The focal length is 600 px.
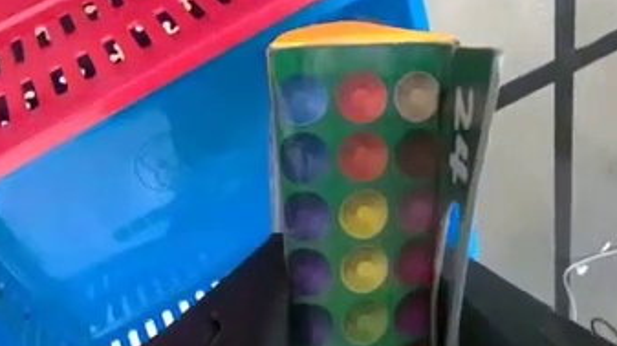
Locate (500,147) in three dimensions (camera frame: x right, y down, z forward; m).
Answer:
(0.544, -0.073, 1.673)

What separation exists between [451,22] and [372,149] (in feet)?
4.585

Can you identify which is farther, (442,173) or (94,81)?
(94,81)

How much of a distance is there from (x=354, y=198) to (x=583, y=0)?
5.590ft

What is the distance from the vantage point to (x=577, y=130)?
5.887 ft

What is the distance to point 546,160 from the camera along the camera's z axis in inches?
70.55

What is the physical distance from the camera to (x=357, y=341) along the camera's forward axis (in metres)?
0.089

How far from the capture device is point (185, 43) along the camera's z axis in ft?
0.410

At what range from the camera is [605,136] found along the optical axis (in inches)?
73.40

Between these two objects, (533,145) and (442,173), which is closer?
(442,173)

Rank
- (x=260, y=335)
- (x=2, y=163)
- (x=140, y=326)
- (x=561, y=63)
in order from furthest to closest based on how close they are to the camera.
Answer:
(x=561, y=63), (x=140, y=326), (x=2, y=163), (x=260, y=335)

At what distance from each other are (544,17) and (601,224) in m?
0.921

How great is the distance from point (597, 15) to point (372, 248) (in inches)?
69.54

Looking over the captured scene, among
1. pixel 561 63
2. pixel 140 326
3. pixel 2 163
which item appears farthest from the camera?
pixel 561 63

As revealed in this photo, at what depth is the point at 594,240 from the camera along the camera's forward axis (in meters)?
2.116

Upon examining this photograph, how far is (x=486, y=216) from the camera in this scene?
1784 millimetres

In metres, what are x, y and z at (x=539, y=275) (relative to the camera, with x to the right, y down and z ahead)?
(0.802, 0.355, 2.063)

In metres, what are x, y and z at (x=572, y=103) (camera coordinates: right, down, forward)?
(0.772, -0.205, 1.724)

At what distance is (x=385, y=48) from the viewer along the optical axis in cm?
8.2

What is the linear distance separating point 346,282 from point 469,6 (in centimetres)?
142.5

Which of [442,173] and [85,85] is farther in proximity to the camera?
[85,85]

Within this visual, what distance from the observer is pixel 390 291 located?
8.8 cm
